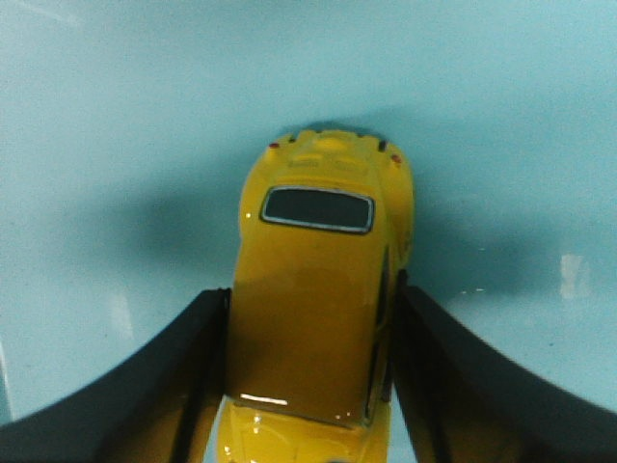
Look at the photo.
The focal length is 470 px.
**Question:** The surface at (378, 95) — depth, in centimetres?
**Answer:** 14.2

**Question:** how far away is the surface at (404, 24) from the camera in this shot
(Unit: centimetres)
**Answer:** 13.9

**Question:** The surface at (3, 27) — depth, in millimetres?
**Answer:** 148

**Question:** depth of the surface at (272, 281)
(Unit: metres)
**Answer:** 0.108

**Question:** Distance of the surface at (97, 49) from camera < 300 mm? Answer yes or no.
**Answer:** yes

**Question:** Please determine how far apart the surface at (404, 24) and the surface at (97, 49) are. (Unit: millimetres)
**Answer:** 94

